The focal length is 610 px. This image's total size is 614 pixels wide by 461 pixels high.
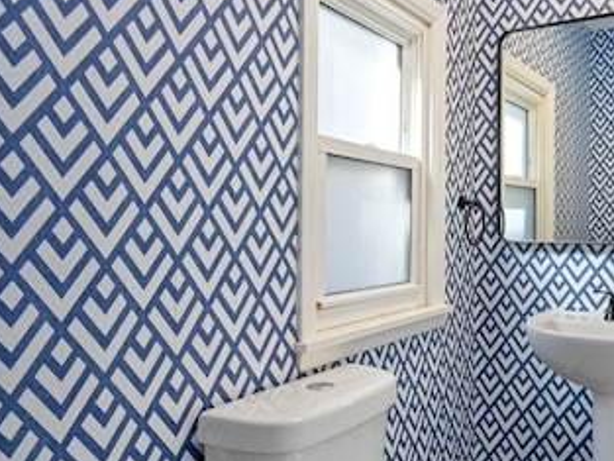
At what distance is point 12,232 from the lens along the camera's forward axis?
0.94 meters

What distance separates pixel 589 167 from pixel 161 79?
1492 millimetres

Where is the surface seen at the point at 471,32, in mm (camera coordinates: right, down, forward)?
(613, -739, 2183)

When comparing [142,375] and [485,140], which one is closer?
[142,375]

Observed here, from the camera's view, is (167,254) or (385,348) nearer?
(167,254)

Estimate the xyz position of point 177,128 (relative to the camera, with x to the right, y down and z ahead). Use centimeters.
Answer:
(-22, -18, 115)

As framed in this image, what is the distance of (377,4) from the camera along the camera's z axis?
172 cm

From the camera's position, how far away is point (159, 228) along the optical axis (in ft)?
3.70

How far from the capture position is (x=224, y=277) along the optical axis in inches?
48.7

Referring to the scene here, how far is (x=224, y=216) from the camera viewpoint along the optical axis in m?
1.23

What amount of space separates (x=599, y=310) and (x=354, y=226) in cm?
91

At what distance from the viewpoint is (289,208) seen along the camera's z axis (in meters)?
1.38

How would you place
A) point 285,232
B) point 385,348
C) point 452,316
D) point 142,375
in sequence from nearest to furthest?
point 142,375, point 285,232, point 385,348, point 452,316

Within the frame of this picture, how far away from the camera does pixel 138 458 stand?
1.09 metres

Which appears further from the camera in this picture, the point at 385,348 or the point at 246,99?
the point at 385,348

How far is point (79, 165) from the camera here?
3.32 feet

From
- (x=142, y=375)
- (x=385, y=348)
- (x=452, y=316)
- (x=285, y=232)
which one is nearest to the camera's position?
(x=142, y=375)

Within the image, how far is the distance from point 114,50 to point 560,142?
1562mm

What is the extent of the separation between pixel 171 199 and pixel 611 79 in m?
1.57

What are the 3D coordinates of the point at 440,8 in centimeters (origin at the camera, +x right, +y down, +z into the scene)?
(44, -72, 193)

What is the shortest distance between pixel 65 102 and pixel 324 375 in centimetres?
75

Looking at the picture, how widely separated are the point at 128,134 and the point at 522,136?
1530 mm

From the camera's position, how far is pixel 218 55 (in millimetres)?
1224
